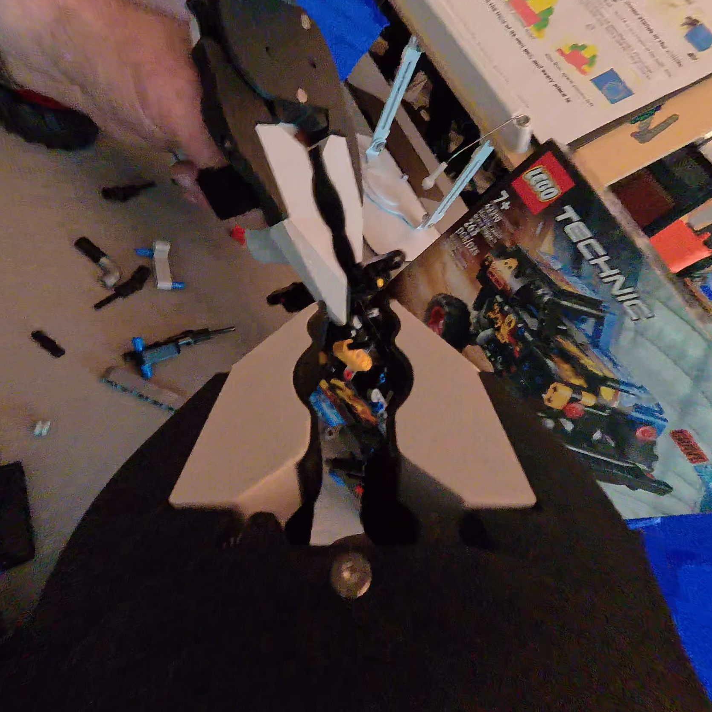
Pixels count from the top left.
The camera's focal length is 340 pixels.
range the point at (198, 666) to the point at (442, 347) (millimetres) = 85
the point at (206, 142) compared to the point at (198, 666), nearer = point at (198, 666)
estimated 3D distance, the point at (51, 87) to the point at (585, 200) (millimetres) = 310
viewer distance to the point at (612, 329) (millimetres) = 231
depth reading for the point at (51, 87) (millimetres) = 166
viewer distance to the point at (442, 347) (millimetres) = 104
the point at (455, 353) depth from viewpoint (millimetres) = 101
